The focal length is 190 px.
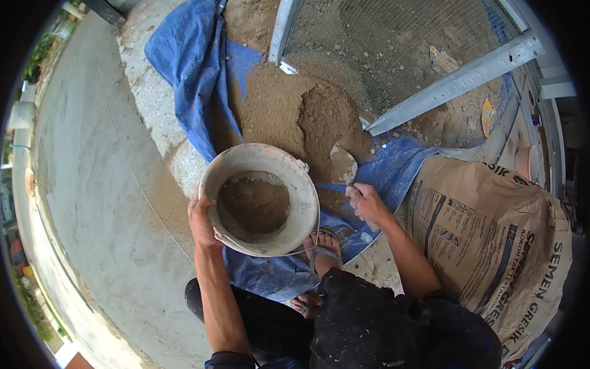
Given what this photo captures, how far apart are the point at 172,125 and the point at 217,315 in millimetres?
580

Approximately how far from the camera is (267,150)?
44.5 centimetres

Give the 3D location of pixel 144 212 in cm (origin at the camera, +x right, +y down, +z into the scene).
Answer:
(-58.1, 10.6, 56.8)

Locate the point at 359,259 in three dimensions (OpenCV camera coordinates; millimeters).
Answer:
(223, 257, 606)

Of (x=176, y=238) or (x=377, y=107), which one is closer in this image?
(x=377, y=107)

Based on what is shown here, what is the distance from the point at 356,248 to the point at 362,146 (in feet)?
1.066

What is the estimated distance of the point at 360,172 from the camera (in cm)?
56.5

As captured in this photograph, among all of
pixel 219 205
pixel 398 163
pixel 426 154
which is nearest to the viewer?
pixel 219 205

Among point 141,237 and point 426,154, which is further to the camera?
point 141,237

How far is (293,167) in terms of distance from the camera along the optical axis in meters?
0.467

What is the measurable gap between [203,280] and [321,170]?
39.8 centimetres

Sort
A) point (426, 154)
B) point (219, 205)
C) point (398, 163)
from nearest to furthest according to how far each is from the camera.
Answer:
point (219, 205) < point (426, 154) < point (398, 163)

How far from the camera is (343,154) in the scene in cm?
52.4

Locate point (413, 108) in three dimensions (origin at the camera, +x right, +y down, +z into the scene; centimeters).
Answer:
(26.5, -17.2, 34.8)

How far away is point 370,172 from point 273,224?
327 mm

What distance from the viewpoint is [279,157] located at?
0.462 meters

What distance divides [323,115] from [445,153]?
502mm

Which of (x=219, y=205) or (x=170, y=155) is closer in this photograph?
(x=219, y=205)

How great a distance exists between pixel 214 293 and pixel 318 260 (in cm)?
32.8

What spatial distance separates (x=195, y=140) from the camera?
0.431m

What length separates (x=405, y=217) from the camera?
0.589m

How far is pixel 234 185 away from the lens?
451 mm

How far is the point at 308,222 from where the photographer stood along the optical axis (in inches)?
16.41
